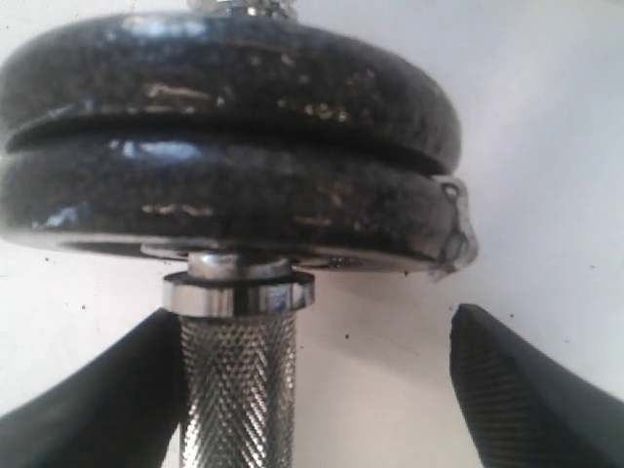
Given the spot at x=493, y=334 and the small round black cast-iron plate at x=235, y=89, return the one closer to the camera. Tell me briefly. Should be the small round black cast-iron plate at x=235, y=89.
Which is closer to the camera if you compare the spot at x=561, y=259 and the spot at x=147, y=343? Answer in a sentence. The closer one is the spot at x=147, y=343.
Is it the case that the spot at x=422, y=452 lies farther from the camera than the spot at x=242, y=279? yes
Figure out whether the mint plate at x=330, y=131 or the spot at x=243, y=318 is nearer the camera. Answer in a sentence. This photo doesn't show any mint plate.
